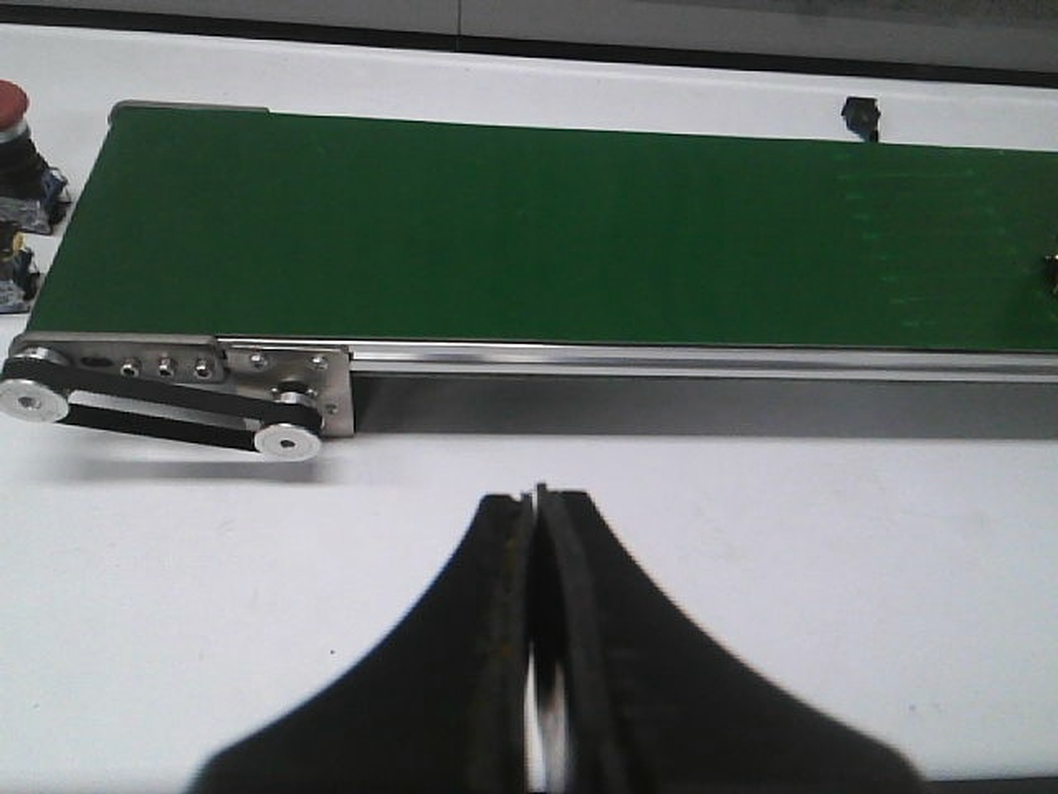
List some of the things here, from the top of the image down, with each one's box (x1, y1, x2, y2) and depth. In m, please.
1. black red cylindrical object: [0, 79, 48, 198]; 0.426 m
2. small black object: [841, 96, 881, 142]; 0.578 m
3. green conveyor belt: [30, 108, 1058, 351]; 0.372 m
4. black plastic part: [0, 357, 322, 452]; 0.315 m
5. small black object: [192, 488, 922, 794]; 0.066 m
6. black plastic part: [532, 491, 922, 794]; 0.065 m
7. black plastic part: [192, 496, 532, 794]; 0.065 m

